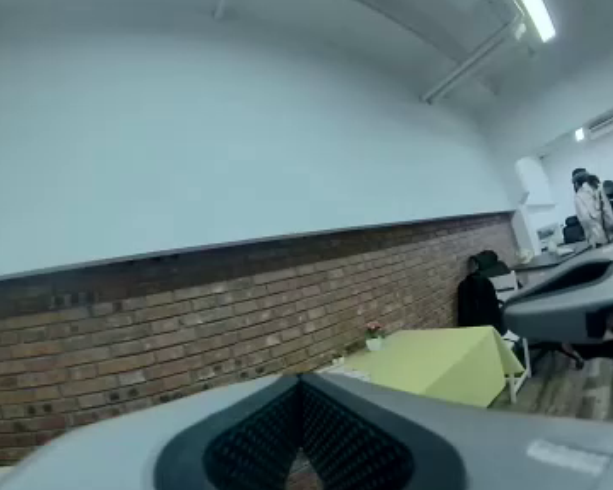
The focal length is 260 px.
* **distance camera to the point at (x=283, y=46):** 1601 millimetres.
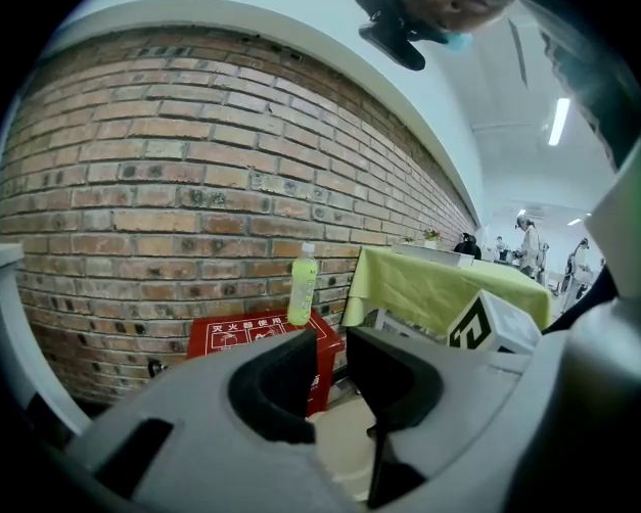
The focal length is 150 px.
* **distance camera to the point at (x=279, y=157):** 387 millimetres.
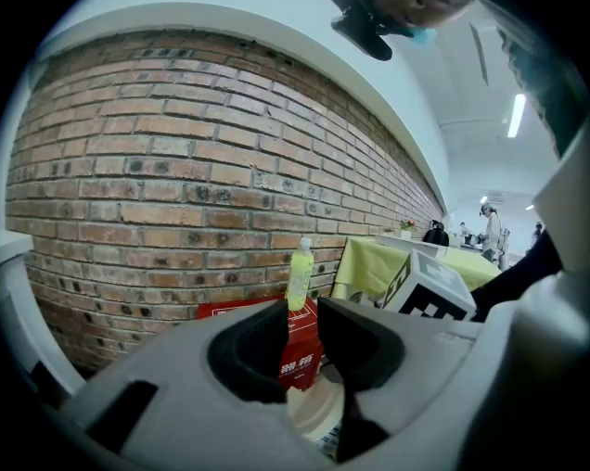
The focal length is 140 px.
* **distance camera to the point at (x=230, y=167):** 339 millimetres.
